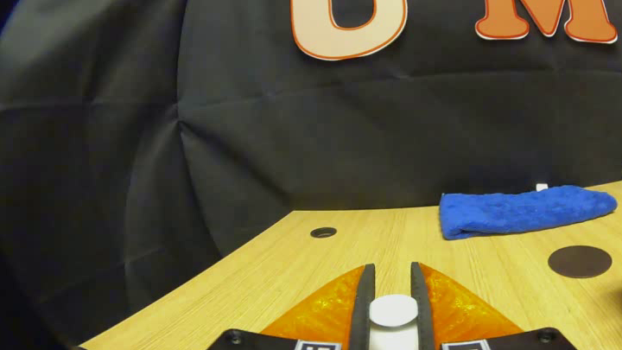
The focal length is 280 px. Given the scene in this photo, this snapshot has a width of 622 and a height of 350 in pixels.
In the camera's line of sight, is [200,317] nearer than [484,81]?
Yes

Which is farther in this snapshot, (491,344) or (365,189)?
(365,189)

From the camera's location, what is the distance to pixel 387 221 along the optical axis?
1.877 feet

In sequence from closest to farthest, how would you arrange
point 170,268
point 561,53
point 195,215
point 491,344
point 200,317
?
point 491,344
point 200,317
point 561,53
point 170,268
point 195,215

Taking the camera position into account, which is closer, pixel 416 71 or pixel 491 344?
pixel 491 344

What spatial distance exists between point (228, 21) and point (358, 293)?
0.761 m

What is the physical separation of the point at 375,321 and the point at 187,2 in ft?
3.003

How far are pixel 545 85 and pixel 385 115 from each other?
36.2 centimetres

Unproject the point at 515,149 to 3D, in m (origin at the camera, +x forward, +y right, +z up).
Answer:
(0.465, 0.427, 0.052)

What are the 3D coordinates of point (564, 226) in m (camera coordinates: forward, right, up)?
(0.319, 0.420, -0.121)

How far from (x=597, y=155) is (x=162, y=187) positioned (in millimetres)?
1038

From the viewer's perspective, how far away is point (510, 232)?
367mm

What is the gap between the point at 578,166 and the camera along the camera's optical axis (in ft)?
1.318

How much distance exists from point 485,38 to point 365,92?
29.1 centimetres

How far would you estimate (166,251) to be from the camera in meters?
0.600

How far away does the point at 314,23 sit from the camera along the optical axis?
56.1 centimetres

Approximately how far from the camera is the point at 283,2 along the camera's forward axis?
57.1cm

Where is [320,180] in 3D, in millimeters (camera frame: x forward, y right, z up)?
(678, 23, -15)

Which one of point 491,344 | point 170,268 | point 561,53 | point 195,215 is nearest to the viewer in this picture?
point 491,344

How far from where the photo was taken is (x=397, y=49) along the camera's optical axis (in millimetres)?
500

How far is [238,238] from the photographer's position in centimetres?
76.0

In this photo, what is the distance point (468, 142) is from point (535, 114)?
166 millimetres

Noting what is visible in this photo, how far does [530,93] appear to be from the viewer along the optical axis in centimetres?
40.4
